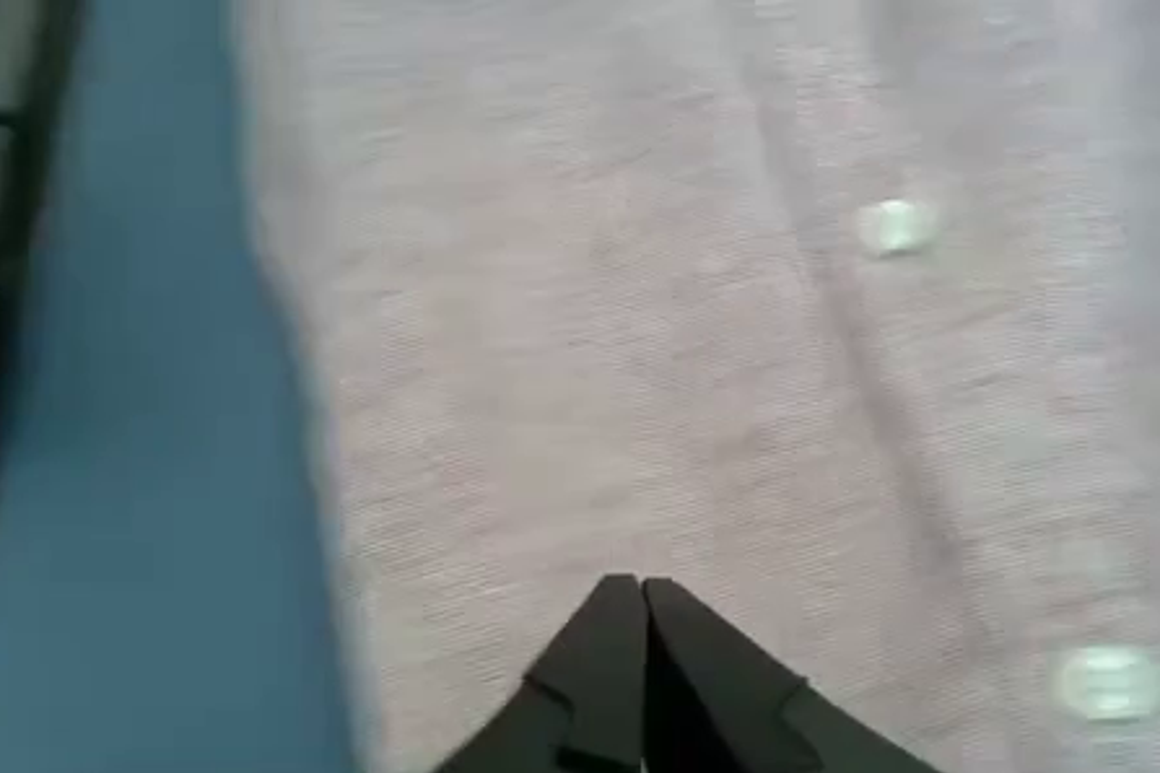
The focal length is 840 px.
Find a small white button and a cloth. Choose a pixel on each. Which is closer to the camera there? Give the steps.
Small white button: pixel (1109, 686), depth ≈ 20.2 cm
Cloth: pixel (990, 452), depth ≈ 22.6 cm
Comparison: 20.2 < 22.6
Closer to the camera: small white button
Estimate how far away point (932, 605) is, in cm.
20.9
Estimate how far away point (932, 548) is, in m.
0.215
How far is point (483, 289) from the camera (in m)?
0.243
